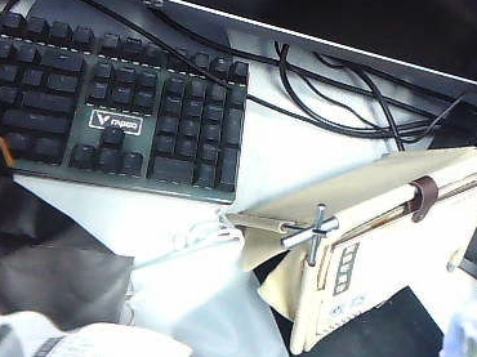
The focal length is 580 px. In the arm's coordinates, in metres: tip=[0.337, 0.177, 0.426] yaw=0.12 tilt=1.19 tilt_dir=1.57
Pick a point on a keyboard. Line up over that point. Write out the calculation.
Keyboard: at (106, 108)
Going straight down, the gripper lands: below the picture
Offset right in the picture ≈ -0.051 m
Offset up in the picture ≈ 0.263 m
Picture right, in the arm's axes = (cos(yaw), sin(yaw)) = (cos(0.12), sin(0.12)) = (0.993, 0.120)
Picture up, in the arm's axes = (-sin(yaw), cos(yaw)) = (-0.120, 0.993)
Move = offset right · picture right + offset up · picture up = -0.051 · (0.993, 0.120) + 0.263 · (-0.120, 0.993) = (-0.082, 0.255) m
Target = tip + move = (0.337, 0.177) + (-0.082, 0.255) = (0.255, 0.432) m
Distance to move = √((-0.082)² + 0.255²) = 0.268 m
Already lined up (within 0.02 m)? 0.268 ≥ 0.02, so no
